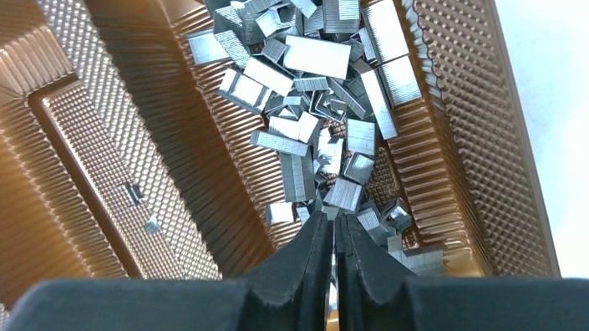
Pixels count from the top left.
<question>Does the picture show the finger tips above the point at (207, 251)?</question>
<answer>Yes.</answer>
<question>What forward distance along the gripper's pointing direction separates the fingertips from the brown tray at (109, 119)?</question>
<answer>1.0cm in the pointing direction.</answer>
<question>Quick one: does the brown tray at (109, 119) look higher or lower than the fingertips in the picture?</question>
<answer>The brown tray at (109, 119) is higher in the picture.</answer>
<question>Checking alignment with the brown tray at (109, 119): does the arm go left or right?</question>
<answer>I'm going with left.</answer>
